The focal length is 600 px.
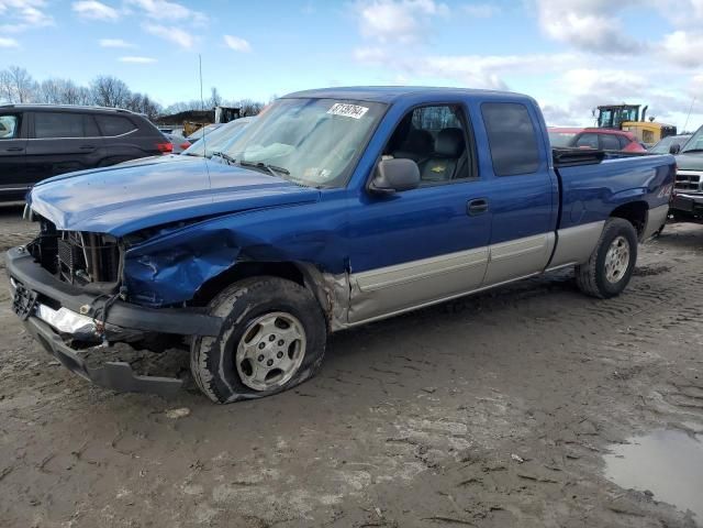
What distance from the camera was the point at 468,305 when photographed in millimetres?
5625

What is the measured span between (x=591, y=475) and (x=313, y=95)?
3.26m

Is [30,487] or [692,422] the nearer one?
[30,487]

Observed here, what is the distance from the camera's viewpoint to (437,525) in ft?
8.61

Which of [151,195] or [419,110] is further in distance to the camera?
[419,110]

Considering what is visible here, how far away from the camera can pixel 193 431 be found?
3.30 metres

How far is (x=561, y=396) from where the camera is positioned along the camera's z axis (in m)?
3.88

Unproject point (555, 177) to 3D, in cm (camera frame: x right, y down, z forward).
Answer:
(172, -73, 505)

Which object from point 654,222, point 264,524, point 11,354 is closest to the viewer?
point 264,524

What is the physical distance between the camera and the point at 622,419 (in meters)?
3.62

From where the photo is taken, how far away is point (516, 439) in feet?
11.0

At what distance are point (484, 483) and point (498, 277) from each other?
2.21 m

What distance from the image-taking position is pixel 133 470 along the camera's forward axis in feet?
9.65

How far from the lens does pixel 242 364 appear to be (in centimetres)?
358

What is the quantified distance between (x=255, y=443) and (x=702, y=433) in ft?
8.53

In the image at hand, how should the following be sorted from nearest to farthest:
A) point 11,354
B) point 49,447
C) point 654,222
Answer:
point 49,447 → point 11,354 → point 654,222

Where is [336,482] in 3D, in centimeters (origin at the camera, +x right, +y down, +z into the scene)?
(-7, 105, 289)

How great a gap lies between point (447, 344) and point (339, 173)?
1680 millimetres

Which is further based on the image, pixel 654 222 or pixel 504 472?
pixel 654 222

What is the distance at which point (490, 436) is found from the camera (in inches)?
133

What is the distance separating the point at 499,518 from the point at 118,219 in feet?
7.69

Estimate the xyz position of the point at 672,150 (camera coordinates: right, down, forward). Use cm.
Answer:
(543, -192, 1012)

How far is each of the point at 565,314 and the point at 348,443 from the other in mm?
3102
